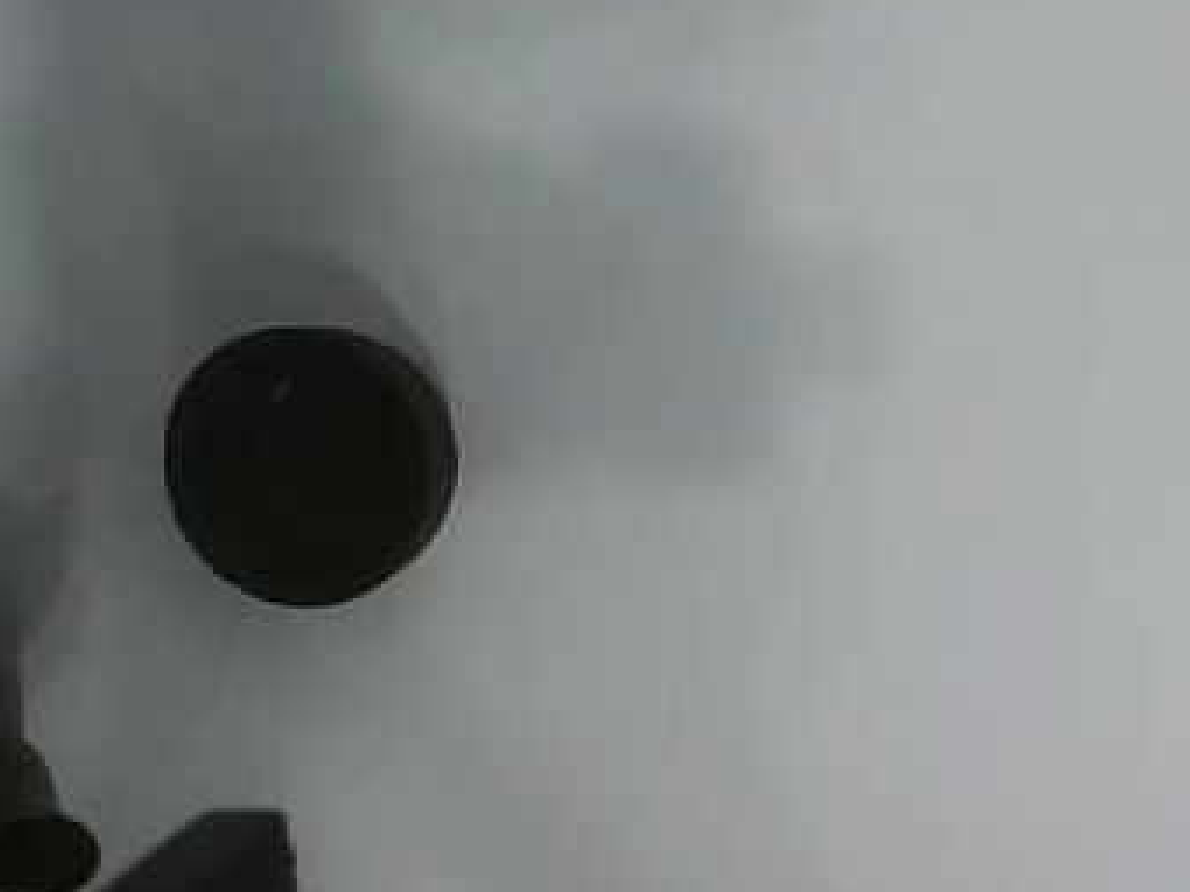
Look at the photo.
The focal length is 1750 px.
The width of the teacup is 50 mm.
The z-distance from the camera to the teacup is 313 mm.
